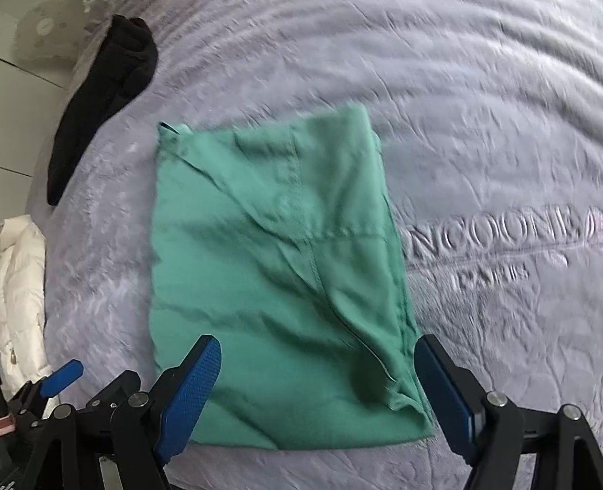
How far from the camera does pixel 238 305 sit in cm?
22.9

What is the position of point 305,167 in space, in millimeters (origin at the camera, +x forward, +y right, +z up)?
(244, 3, 66)

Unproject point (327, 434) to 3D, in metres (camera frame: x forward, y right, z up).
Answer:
(0.180, 0.017, -0.137)

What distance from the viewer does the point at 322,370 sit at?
197 millimetres

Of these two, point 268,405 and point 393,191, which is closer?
point 268,405

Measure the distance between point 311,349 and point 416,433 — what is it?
98 mm

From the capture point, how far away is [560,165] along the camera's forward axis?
0.18 metres

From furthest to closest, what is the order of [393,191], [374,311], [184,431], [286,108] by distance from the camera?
[286,108]
[393,191]
[374,311]
[184,431]

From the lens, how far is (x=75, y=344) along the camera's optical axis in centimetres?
37.5

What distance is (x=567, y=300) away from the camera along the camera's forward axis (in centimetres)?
15.6

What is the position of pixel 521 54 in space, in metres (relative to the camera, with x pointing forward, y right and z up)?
(0.204, 0.235, 0.217)

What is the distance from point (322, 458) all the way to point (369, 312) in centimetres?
13.7

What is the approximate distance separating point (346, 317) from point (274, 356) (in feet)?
0.22

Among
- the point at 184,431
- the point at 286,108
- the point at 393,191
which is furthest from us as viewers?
the point at 286,108

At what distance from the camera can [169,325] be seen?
0.24m

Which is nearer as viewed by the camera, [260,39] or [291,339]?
[291,339]

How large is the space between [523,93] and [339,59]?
0.670 feet

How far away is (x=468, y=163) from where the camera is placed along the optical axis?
0.22 metres

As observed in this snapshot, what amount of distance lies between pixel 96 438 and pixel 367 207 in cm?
20.6

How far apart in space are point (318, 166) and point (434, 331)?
161 millimetres

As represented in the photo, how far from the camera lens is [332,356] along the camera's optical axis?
7.70 inches

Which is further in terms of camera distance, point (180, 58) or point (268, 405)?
point (180, 58)

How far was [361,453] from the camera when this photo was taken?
18.7cm
